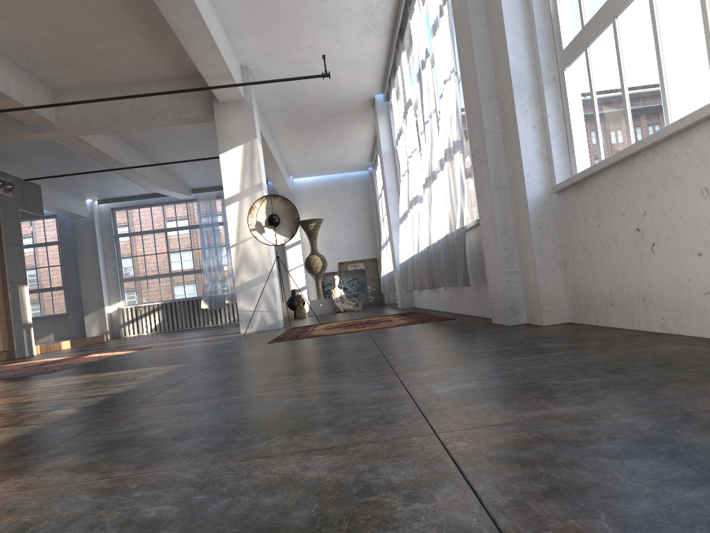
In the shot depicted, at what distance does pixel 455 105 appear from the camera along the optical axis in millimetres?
5432

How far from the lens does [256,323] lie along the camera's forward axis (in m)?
9.15

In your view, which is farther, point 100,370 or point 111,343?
point 111,343

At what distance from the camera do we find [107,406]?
2.67 m

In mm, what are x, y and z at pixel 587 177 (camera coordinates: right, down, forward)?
(1126, -559, 3350)

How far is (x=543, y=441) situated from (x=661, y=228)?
1.78 metres

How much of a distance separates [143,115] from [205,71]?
1.89m

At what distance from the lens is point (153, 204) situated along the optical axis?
17.9 meters

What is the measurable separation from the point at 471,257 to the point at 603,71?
2.74 metres

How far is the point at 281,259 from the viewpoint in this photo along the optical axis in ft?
59.2

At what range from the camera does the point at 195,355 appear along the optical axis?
5.34 metres

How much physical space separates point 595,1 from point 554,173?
1016 mm

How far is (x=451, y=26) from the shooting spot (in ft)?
17.8

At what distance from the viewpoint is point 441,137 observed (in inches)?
246

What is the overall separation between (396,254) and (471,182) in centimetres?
549

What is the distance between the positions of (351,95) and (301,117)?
1.43 metres

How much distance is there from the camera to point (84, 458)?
1644 millimetres

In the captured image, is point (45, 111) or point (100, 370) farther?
point (45, 111)

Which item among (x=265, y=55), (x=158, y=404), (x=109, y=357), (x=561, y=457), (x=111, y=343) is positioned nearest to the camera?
(x=561, y=457)

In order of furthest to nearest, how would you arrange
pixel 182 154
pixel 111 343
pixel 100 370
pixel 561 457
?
pixel 182 154
pixel 111 343
pixel 100 370
pixel 561 457

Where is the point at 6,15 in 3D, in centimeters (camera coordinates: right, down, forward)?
(-423, -298, 692)

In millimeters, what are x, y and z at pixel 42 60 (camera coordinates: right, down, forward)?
(-4510, -2916, 8175)

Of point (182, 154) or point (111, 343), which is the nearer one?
point (111, 343)
